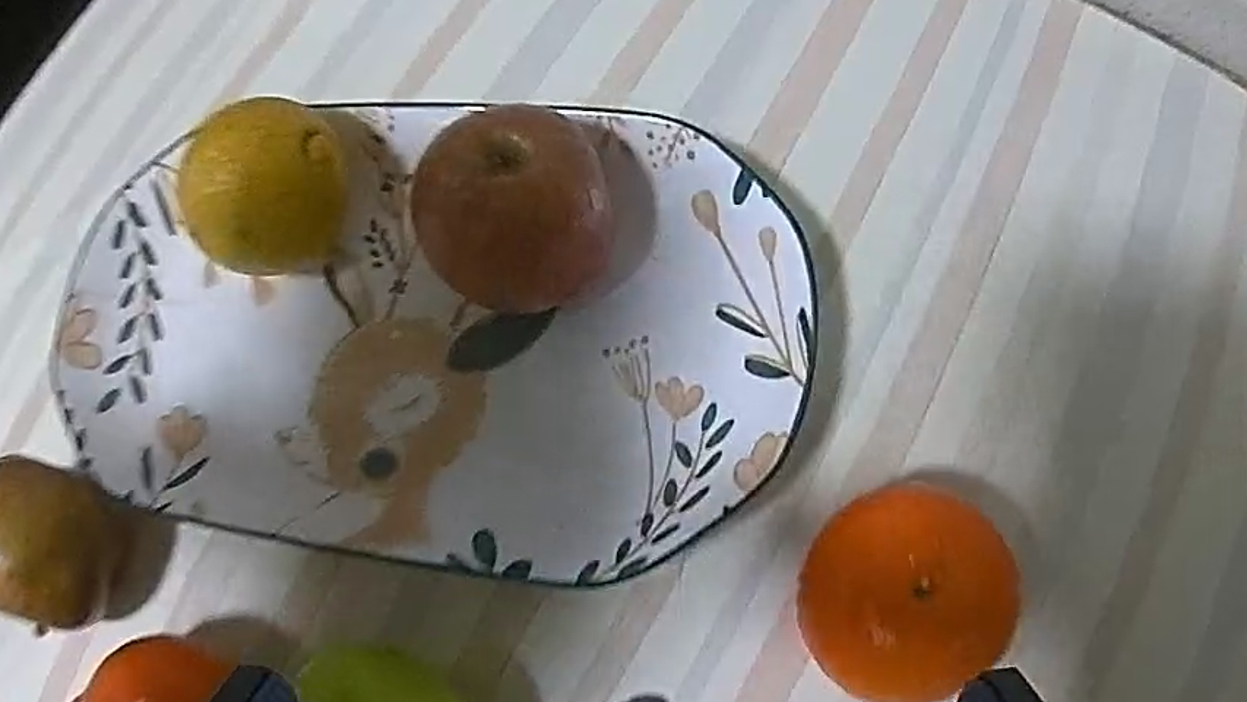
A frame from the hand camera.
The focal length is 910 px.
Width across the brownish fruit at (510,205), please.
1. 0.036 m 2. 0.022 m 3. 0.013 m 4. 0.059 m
4
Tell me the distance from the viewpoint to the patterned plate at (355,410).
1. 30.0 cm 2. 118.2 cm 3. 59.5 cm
1
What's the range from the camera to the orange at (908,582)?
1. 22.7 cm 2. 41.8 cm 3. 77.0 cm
1
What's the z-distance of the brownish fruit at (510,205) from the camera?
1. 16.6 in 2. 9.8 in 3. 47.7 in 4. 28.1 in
2
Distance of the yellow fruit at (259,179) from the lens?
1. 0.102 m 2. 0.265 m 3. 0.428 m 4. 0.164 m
2
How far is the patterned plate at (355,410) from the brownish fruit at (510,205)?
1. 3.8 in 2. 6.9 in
1
